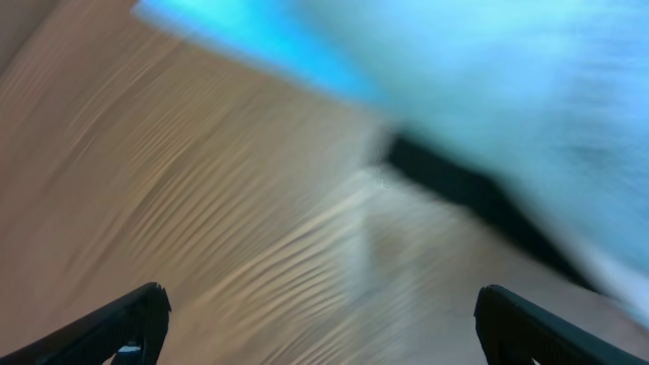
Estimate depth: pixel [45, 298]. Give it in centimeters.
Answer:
35.8 cm
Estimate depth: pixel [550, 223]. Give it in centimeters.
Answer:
21.0 cm
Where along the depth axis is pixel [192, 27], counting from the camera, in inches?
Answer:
12.2 in
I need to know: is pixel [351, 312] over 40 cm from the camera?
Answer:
no
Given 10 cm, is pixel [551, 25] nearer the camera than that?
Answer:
no
